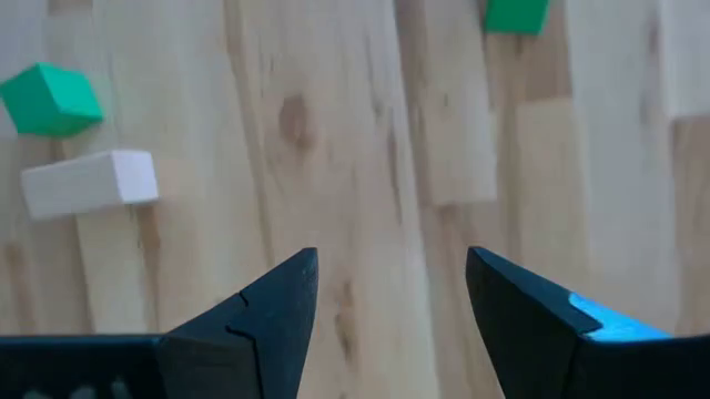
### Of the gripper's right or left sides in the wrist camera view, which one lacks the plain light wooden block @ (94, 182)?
right

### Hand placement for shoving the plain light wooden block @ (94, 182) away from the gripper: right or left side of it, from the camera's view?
right

